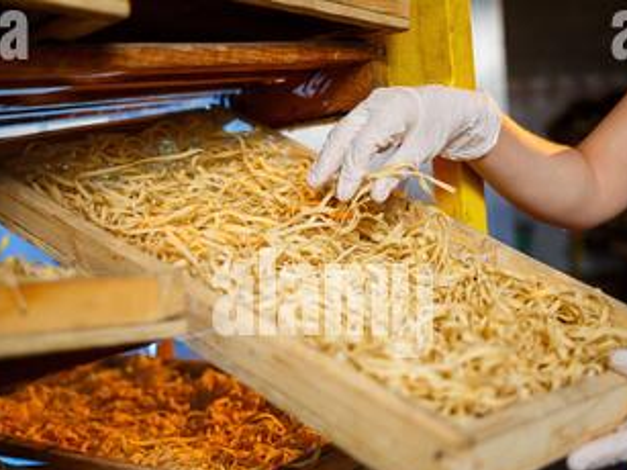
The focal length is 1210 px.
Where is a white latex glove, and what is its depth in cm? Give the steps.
Location: (407, 133)
Opposite edges: (313, 166), (497, 105)
Size in pixels = √((497 − 313)² + (166 − 105)²) = 194 px
True size ≈ 17.5 cm
Distance from the camera = focal length × true size ÷ size in pixels = 1210 × 17.5 ÷ 194 = 109.1 cm
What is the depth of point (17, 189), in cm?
103.2
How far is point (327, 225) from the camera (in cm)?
107.1
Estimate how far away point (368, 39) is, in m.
1.173
